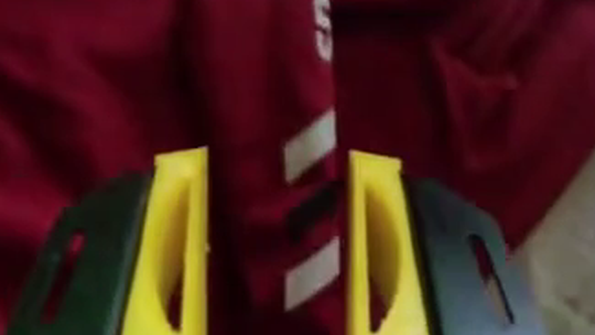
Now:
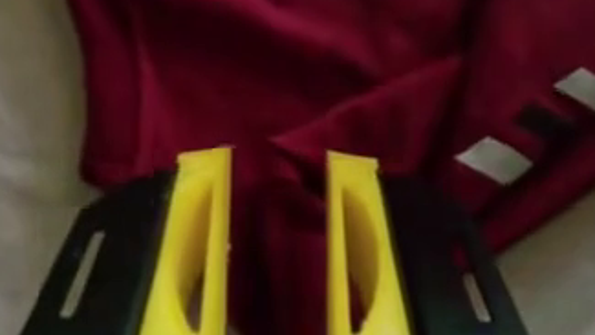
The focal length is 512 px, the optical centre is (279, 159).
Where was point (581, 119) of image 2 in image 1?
hidden
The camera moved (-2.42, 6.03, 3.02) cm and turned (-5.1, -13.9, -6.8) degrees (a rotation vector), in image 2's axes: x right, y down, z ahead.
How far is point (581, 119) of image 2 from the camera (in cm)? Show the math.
In image 1: hidden, so can't triangulate
Estimated depth ≈ 17.8 cm
